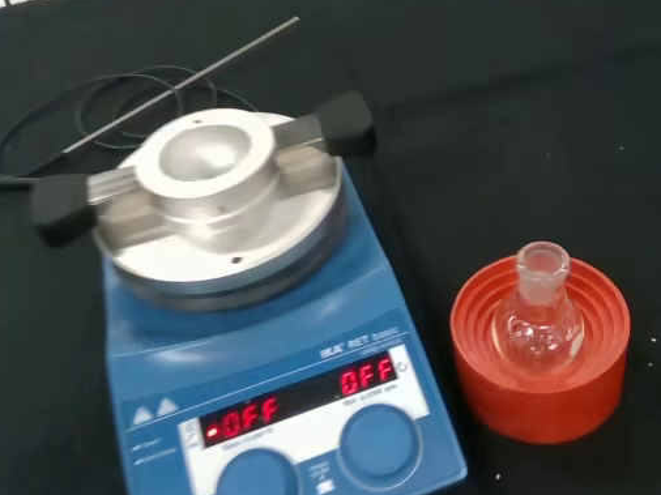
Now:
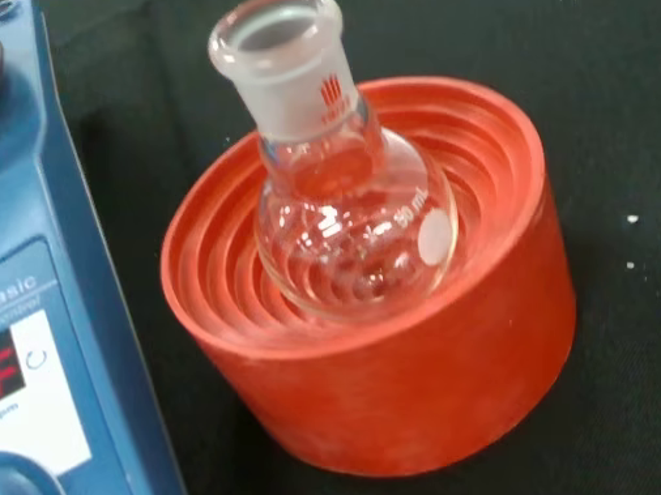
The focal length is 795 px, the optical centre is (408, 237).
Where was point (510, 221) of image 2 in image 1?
[612, 348]
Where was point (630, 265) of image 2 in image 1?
[650, 364]
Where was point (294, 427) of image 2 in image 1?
[502, 414]
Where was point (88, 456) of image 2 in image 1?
[427, 413]
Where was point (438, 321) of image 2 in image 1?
[582, 388]
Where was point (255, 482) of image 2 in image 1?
[470, 433]
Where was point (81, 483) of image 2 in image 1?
[425, 425]
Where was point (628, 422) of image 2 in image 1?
[641, 437]
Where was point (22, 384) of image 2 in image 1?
[397, 377]
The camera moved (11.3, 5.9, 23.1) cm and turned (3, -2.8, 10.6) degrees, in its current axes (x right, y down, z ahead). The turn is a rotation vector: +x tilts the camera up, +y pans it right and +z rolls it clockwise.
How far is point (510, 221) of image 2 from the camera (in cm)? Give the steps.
In image 1: (612, 348)
Lens distortion: small
With the camera's turn undone = (612, 348) rotated by (-3, 2.8, -10.6) degrees = (677, 348)
Disparity in x = 677 − 510 = 167 px
Pixels from centre = 677 − 408 = 269 px
Depth = (focal length × move right − pixels from centre × move ahead) / disparity = (795 × 11.3 − 269 × 23.1) / 167 = (8983.5 − 6213.9) / 167 = 2769.6 / 167 = 16.6 cm
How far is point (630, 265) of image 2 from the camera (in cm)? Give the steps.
In image 1: (650, 364)
Lens distortion: small
With the camera's turn undone = (650, 364) rotated by (-3, 2.8, -10.6) degrees = (719, 358)
Disparity in y = 358 − 265 = 93 px
Pixels from centre = 358 − 237 = 121 px
Depth = (focal length × move down − pixels from centre × move ahead) / disparity = (795 × 5.9 − 121 × 23.1) / 93 = (4690.5 − 2795.1) / 93 = 1895.4 / 93 = 20.4 cm
